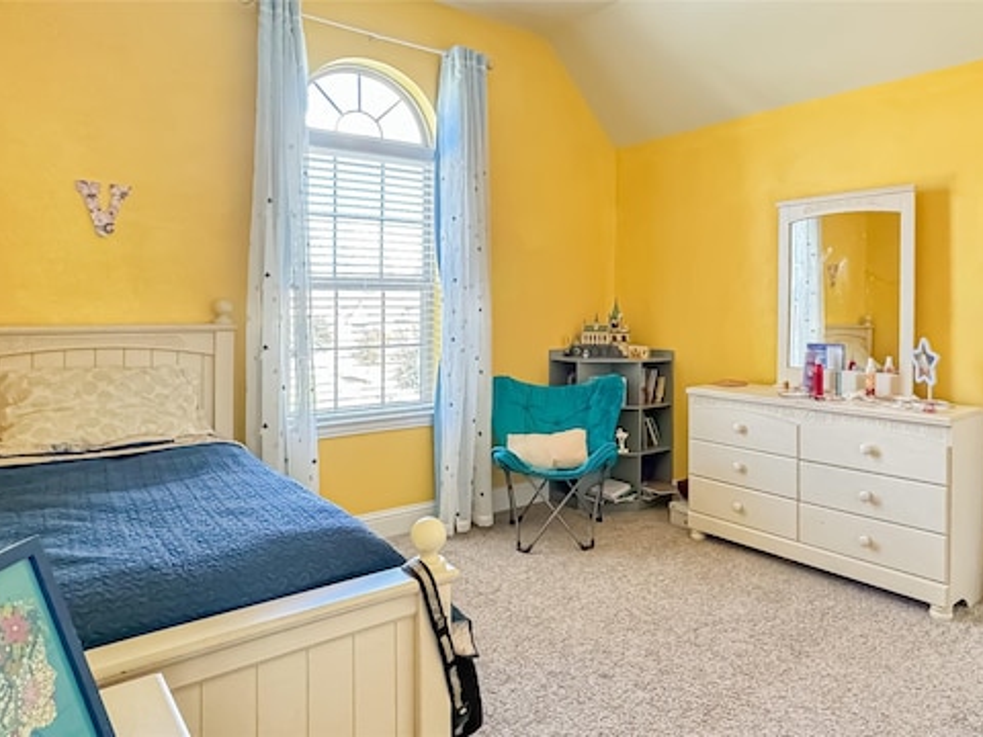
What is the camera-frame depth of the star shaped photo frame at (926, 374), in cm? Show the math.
Edge pixels: (926, 337), (925, 410)
Real size across the line of sight: about 32.0 cm
Size in pixels = sqrt((926 - 925)^2 + (410 - 337)^2) = 73 px
Focal length: about 710 px
Distance from the camera = focal length * real size / size in pixels = 710 * 32.0 / 73 = 311.2 cm
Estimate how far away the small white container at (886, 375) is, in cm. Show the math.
Edge pixels: (888, 356), (887, 398)
Real size across the line of sight: about 19.1 cm
Size in pixels = sqrt((888 - 887)^2 + (398 - 356)^2) = 42 px
Distance from the camera = focal length * real size / size in pixels = 710 * 19.1 / 42 = 322.9 cm
